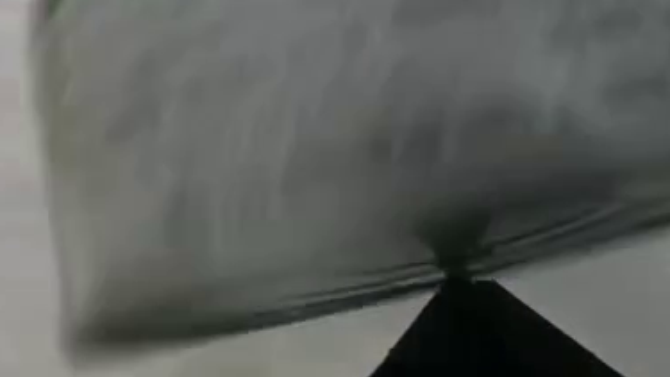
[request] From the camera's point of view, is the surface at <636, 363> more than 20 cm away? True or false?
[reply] False.
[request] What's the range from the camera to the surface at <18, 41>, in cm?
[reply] About 12.5 cm.
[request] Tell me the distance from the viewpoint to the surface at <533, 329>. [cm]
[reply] I'd estimate 7.7 cm.
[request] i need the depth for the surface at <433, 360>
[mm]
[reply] Its depth is about 69 mm.
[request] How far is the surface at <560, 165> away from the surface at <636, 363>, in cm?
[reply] Around 5.2 cm.
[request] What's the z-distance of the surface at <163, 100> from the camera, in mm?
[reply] Roughly 130 mm.
